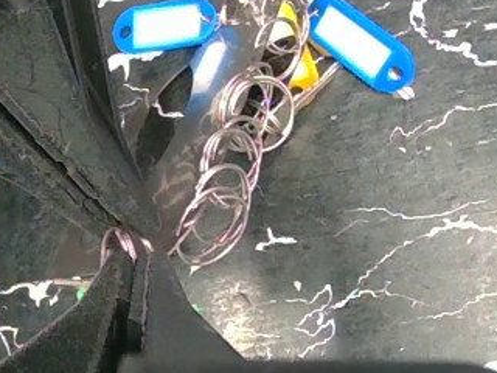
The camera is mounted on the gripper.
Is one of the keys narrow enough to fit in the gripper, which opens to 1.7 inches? yes
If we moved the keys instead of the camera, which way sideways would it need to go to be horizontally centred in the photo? left
